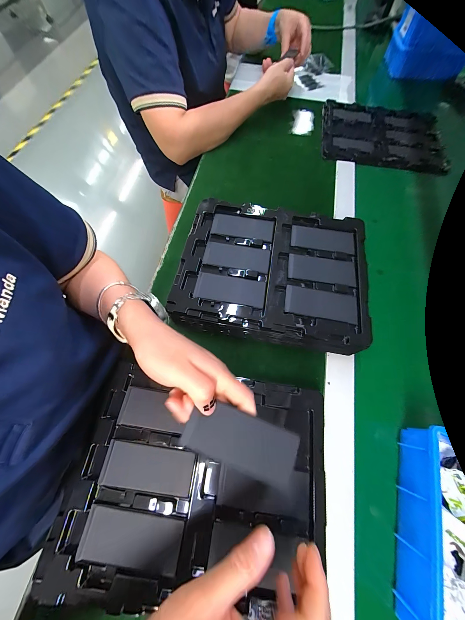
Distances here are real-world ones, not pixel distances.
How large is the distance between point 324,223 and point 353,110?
1.426 ft

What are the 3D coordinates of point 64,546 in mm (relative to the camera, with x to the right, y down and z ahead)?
(-163, 230, 220)

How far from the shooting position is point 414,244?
412 mm

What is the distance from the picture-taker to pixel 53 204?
0.257 meters

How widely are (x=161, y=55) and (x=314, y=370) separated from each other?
608 millimetres

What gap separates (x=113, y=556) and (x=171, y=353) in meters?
0.218

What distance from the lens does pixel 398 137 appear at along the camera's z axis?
0.545 metres

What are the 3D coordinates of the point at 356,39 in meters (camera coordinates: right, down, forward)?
(0.430, -0.938, 0.784)

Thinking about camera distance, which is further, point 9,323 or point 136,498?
point 136,498

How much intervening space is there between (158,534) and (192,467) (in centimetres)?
6.5

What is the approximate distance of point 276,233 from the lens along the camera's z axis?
0.368m

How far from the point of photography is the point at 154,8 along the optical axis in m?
0.367

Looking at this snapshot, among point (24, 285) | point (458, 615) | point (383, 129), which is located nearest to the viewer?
point (24, 285)

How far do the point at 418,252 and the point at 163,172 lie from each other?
0.734m

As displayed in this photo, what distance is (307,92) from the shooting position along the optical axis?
625 mm

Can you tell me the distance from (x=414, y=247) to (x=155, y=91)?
56.4 centimetres

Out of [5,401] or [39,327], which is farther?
[39,327]

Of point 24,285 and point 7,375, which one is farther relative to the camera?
point 24,285

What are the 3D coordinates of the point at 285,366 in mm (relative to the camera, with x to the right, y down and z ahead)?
(78, 83, 333)

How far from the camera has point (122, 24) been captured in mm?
399

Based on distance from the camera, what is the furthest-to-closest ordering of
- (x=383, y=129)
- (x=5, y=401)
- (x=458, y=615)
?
(x=383, y=129), (x=458, y=615), (x=5, y=401)

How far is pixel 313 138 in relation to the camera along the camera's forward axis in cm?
52.1

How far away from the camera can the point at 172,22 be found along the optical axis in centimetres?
40.2
